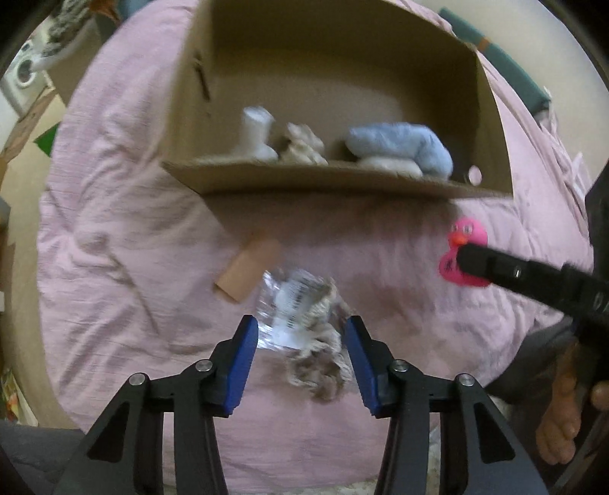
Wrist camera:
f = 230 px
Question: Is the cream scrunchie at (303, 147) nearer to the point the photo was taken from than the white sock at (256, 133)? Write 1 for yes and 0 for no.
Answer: 0

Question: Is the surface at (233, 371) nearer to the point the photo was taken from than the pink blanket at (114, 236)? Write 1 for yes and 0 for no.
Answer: 1

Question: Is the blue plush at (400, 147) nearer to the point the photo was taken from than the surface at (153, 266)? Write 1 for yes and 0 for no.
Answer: 0

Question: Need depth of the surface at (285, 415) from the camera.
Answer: 13.5 cm

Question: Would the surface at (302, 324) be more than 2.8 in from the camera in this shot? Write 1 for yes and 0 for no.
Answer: 1

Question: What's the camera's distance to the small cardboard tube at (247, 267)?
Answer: 16.3 cm

